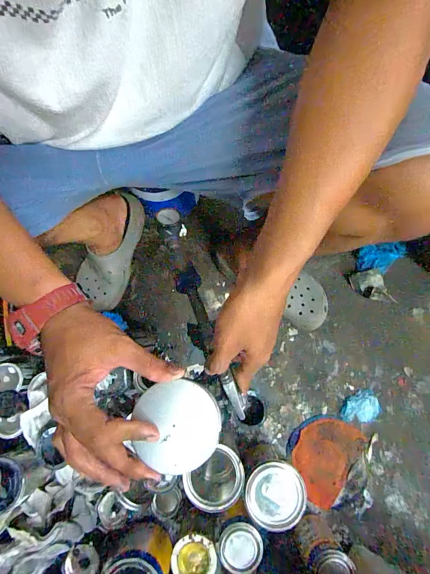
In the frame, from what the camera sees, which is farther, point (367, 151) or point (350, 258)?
point (350, 258)

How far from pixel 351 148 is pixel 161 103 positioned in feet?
0.581

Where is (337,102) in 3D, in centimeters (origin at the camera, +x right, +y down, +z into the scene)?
(9.9, -14.8, 24.2)

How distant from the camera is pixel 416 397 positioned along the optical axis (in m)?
0.656

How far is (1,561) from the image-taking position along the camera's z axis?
528mm

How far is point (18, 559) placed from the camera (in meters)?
0.533

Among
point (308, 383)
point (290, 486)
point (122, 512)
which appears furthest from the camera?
point (308, 383)

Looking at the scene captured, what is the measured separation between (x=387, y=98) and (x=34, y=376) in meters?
0.726

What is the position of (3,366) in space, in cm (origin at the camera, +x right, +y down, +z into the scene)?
(-44.2, 16.5, 63.3)

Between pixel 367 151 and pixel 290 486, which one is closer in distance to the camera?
pixel 367 151

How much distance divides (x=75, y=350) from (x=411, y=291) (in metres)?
0.721

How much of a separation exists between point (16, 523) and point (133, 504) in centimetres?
21.6

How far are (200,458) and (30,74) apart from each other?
338 millimetres

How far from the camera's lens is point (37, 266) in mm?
292

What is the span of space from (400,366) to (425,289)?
0.603 feet

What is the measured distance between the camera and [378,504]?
61.1 cm

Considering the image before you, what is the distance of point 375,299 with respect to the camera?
704mm

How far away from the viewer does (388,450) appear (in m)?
0.637

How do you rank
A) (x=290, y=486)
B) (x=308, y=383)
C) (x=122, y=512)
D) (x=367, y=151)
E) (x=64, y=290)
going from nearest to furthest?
(x=367, y=151)
(x=64, y=290)
(x=290, y=486)
(x=122, y=512)
(x=308, y=383)

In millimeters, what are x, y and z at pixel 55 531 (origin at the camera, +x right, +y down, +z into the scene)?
(-282, 429, 532)

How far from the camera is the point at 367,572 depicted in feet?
1.859

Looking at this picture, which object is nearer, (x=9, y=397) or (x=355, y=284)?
(x=9, y=397)

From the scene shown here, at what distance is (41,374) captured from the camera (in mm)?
626
